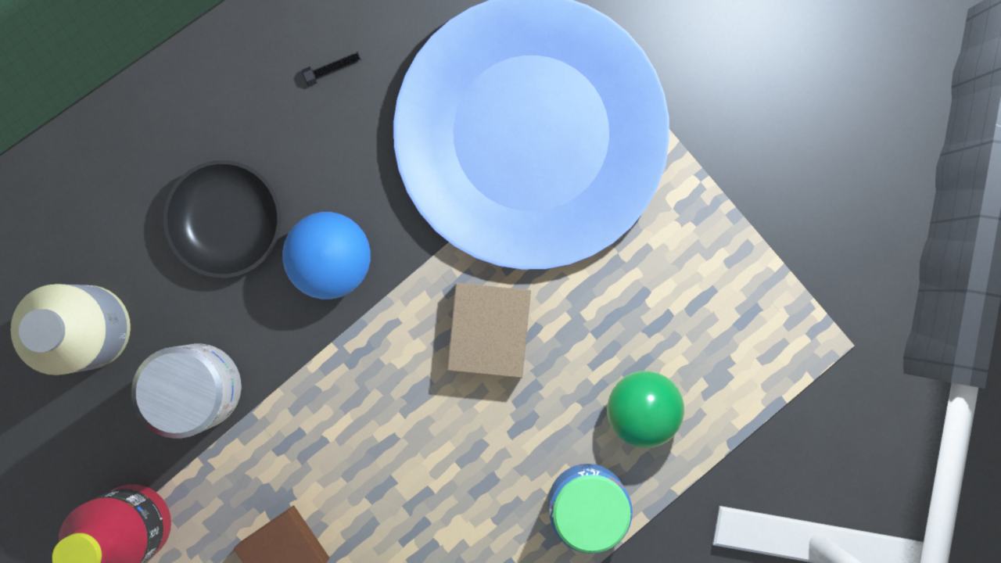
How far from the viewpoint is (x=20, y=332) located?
60.46 inches

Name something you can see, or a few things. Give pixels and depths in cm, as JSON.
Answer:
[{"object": "bottle", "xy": [69, 328], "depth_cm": 156.0}, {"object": "jar", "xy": [590, 508], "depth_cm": 161.5}]

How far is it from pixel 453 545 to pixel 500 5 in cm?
41.8

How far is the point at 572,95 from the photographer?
1708 millimetres

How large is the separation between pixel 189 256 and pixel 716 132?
0.419 meters

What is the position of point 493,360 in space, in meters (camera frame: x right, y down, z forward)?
(-0.005, 0.060, 1.680)

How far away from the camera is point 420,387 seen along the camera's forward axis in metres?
1.710

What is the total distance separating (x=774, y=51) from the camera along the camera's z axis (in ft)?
5.623

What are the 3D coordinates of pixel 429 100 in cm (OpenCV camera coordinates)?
(-5.4, -13.9, 169.9)

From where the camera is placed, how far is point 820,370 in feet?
5.610

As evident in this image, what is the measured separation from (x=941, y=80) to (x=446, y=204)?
0.397 m

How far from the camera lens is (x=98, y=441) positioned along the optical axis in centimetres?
171.3

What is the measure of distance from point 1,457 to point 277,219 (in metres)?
0.285

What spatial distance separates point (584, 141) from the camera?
1.707m

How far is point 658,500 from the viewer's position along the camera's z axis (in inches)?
67.30
